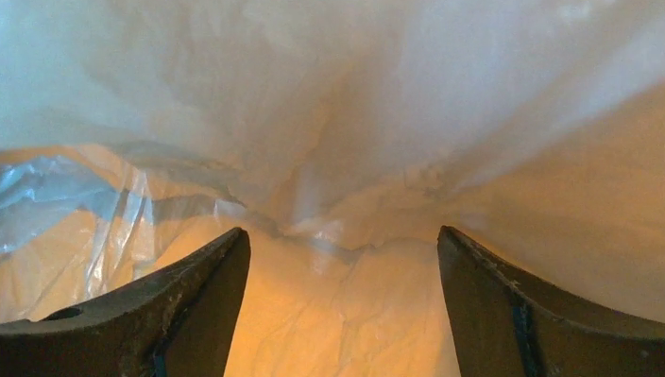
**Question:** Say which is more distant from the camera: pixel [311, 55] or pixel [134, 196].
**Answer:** Pixel [134, 196]

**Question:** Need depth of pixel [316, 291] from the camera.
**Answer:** Approx. 0.190 m

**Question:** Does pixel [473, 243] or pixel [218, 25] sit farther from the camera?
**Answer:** Pixel [218, 25]

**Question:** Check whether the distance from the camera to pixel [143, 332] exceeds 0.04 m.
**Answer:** Yes

